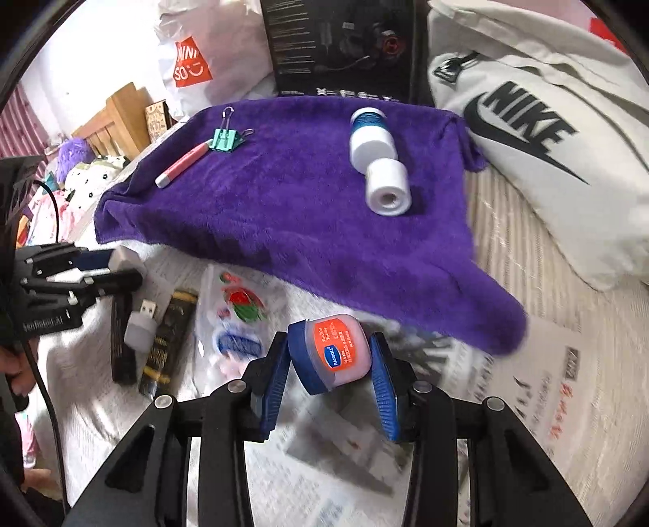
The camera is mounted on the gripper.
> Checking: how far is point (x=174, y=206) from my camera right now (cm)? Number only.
21
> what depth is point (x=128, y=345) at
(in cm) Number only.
12
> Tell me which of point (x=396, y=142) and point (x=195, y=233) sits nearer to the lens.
point (x=195, y=233)
